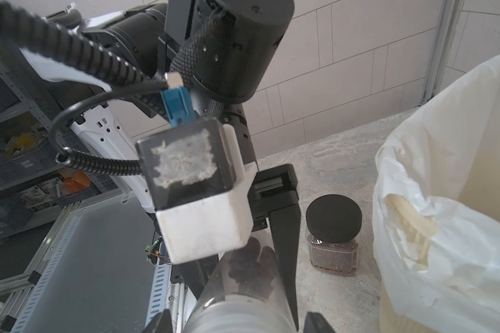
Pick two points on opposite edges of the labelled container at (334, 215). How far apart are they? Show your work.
Physical size ~ 13.3 cm
Opposite edges: (333, 194), (333, 273)
Apparent size = 273 - 194 = 79 px
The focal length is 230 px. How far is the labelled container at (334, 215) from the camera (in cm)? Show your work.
Depth = focal length * physical size / apparent size = 230 * 13.3 / 79 = 38.7 cm
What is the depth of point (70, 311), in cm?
55.0
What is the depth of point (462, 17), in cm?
55.6
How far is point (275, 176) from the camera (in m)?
0.170
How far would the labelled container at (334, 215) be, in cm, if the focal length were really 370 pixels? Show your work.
Depth = focal length * physical size / apparent size = 370 * 13.3 / 79 = 62.3 cm
